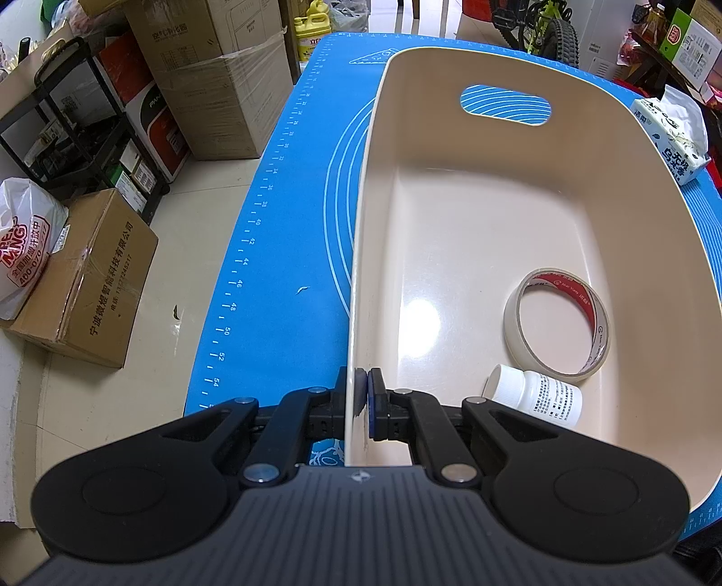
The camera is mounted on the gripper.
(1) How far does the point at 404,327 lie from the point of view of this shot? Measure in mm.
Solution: 224 mm
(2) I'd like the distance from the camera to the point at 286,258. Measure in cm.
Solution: 25.7 cm
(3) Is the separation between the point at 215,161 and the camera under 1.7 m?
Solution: yes
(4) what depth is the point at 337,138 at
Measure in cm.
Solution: 31.3 cm
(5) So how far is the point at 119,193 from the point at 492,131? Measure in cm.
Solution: 81.2 cm
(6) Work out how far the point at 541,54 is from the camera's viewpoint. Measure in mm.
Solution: 591 mm
